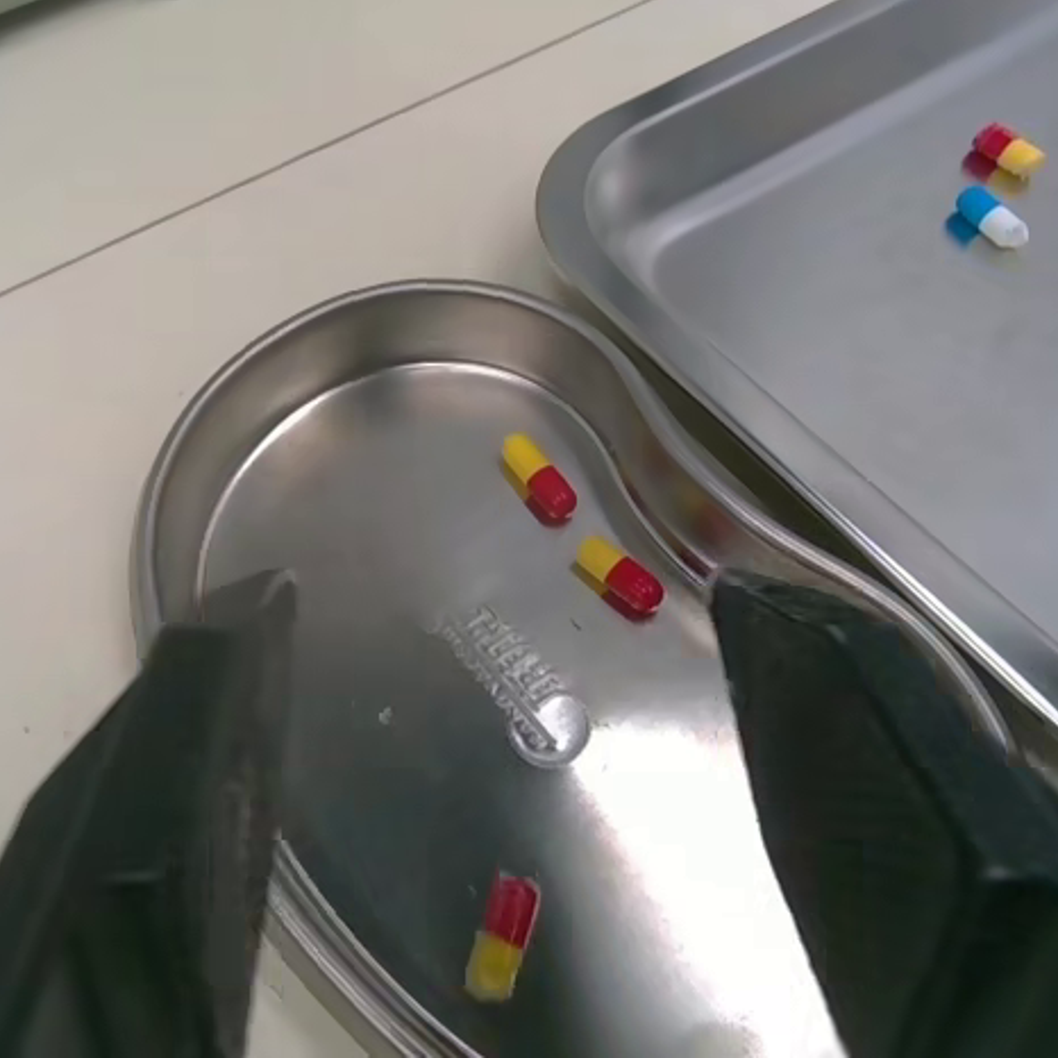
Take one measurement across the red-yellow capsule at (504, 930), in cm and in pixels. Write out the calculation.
Actual size ≈ 2.0 cm
Edge pixels: (485, 999), (520, 879)
Size in pixels = √((520 - 485)² + (999 - 879)²) = 125 px
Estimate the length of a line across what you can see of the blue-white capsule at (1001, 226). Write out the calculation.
Actual size ≈ 2.0 cm
Edge pixels: (964, 194), (1022, 244)
Size in pixels = √((1022 - 964)² + (244 - 194)²) = 77 px
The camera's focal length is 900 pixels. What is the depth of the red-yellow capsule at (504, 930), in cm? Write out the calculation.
Distance from the camera = focal length × actual size / size in pixels = 900 × 2.0 / 125 = 14.4 cm
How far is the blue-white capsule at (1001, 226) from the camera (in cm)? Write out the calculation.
Distance from the camera = focal length × actual size / size in pixels = 900 × 2.0 / 77 = 23.4 cm
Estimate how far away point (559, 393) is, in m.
0.207
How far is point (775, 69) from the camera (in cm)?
24.6
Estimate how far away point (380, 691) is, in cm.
17.4
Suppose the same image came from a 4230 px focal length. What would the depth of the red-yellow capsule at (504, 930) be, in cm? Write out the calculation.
Distance from the camera = focal length × actual size / size in pixels = 4230 × 2.0 / 125 = 67.7 cm
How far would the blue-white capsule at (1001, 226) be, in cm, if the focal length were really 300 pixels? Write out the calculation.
Distance from the camera = focal length × actual size / size in pixels = 300 × 2.0 / 77 = 7.8 cm
